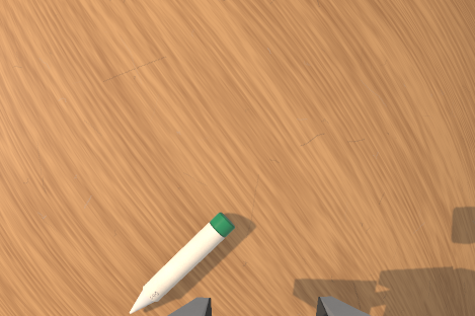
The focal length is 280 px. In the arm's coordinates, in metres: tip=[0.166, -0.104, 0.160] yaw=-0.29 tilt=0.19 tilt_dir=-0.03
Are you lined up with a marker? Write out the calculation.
Marker: pixel (184, 260)
Where the gripper would land: (245, 267)
Offset right in the image ≈ -0.046 m
Offset up in the image ≈ 0.013 m
Image right, in the arm's axes = (cos(yaw), sin(yaw)) = (cos(-0.29), sin(-0.29)) = (0.958, -0.286)
Image up, in the arm's axes = (-sin(yaw), cos(yaw)) = (0.286, 0.958)
Move = offset right × image right + offset up × image up = -0.046 × (0.958, -0.286) + 0.013 × (0.286, 0.958) = (-0.040, 0.026) m
Target = tip + move = (0.166, -0.104) + (-0.040, 0.026) = (0.126, -0.078) m
Length of the move = √((-0.040)² + 0.026²) = 0.048 m
Lined up (within 0.02 m)? 0.048 ≥ 0.02, so no
